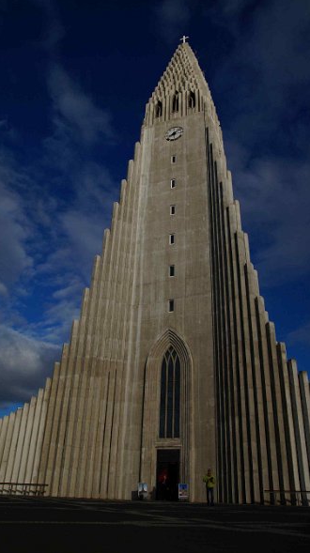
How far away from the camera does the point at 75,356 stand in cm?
2590

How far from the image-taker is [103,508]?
10.4m

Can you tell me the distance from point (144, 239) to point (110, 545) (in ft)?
92.0

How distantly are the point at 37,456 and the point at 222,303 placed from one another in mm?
13610

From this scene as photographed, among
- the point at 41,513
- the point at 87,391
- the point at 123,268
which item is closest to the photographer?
the point at 41,513

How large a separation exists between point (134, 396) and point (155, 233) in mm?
11687

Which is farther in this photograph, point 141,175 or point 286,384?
point 141,175

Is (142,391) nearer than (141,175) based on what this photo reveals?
Yes

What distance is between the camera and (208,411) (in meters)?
23.4

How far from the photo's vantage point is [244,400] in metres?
21.6

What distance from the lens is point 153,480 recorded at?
2346 cm

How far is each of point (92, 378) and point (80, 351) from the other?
187cm

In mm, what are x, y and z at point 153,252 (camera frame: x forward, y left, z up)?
(30221, 99, 1725)

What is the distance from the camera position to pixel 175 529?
5.07m

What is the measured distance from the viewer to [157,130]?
119ft

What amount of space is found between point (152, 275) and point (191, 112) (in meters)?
15.4

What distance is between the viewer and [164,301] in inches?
1099

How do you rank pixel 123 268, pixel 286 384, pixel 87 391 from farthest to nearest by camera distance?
pixel 123 268
pixel 87 391
pixel 286 384

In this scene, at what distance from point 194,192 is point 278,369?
14.8 meters

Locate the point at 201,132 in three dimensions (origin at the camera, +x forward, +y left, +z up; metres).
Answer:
(33.82, -3.67, 11.35)

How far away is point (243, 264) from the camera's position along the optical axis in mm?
24719

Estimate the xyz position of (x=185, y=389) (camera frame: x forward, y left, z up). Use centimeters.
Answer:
(2481, -177, -653)

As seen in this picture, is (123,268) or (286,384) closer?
(286,384)
